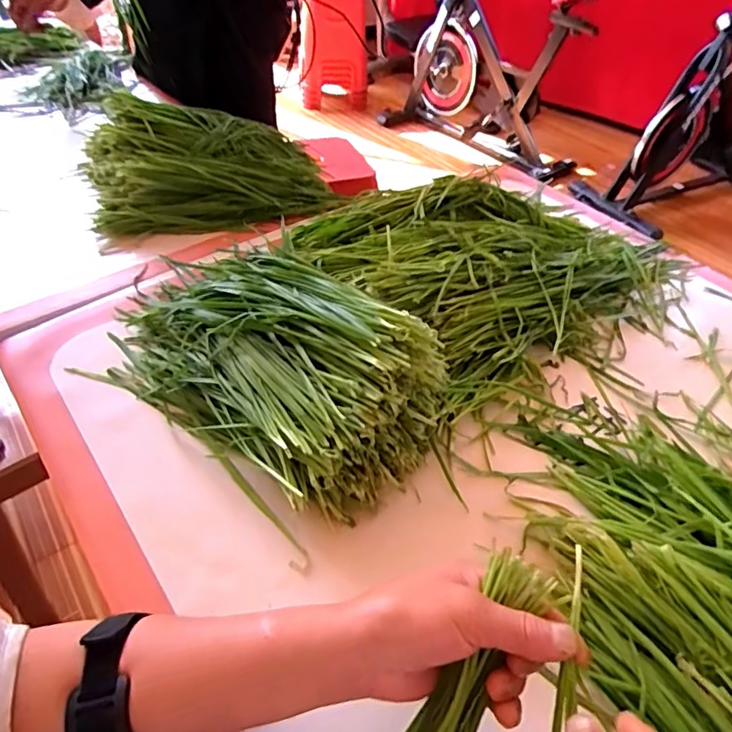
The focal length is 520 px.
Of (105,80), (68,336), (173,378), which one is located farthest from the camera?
(105,80)

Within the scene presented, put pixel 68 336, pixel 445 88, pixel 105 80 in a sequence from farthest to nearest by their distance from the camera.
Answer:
pixel 445 88, pixel 105 80, pixel 68 336

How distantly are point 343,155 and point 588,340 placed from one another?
1169 mm

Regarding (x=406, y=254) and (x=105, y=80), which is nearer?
(x=406, y=254)

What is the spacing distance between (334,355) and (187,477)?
156 millimetres

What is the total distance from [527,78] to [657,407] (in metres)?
2.222

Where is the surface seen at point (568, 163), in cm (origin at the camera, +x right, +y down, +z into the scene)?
(94.6, -94.9, 241.9)

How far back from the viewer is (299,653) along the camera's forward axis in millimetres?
268

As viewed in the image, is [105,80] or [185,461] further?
[105,80]

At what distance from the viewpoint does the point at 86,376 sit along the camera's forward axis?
500 millimetres

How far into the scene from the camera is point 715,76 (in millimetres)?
1863

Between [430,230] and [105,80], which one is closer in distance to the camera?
[430,230]

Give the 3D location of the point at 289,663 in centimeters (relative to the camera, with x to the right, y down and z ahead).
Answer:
(-3.9, 15.4, 26.8)

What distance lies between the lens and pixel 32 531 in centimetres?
103.4

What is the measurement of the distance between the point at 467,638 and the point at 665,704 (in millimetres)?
161

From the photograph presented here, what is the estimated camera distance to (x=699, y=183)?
2393 millimetres

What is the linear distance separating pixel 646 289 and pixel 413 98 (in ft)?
7.606

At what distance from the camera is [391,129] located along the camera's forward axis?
2675mm

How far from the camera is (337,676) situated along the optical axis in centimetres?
26.8

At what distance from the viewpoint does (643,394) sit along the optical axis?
1.739ft

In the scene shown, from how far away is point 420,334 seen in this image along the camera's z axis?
1.297 feet

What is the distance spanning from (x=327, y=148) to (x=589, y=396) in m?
1.257

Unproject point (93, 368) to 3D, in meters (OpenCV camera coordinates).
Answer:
(-0.266, 0.003, 0.505)
